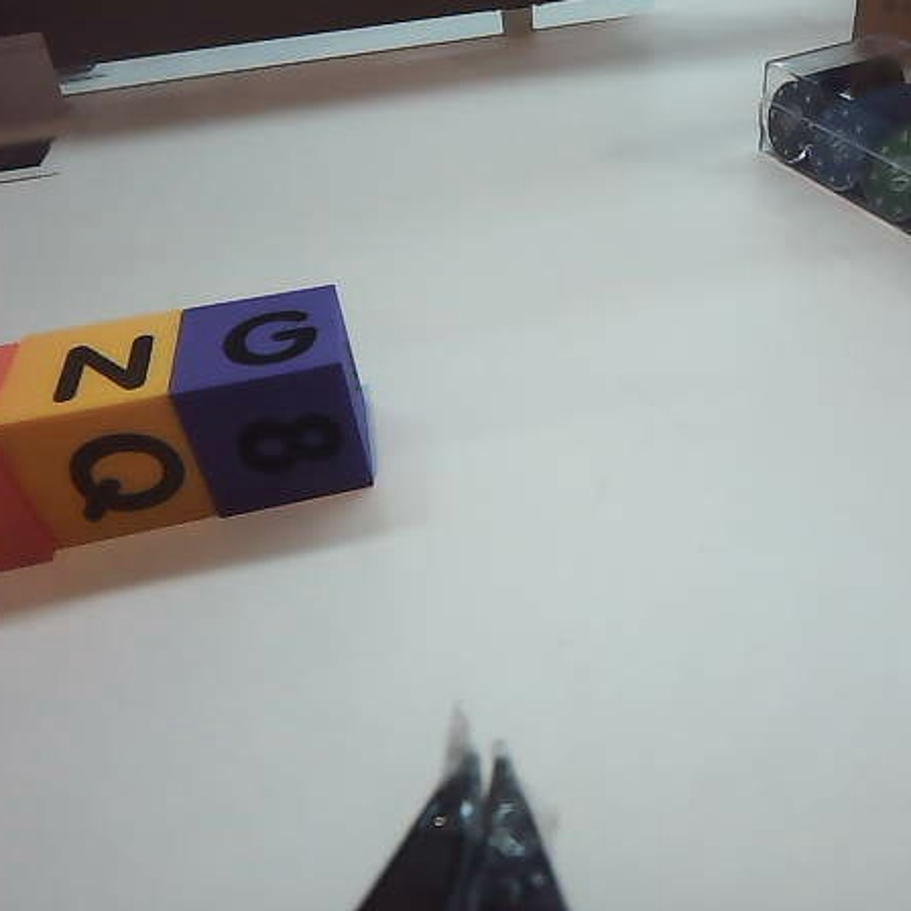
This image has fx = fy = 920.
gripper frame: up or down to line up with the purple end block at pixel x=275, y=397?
Down
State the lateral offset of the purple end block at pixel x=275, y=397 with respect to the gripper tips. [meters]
Left 0.085 meters
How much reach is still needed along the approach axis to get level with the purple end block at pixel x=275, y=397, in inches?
~7.1 inches
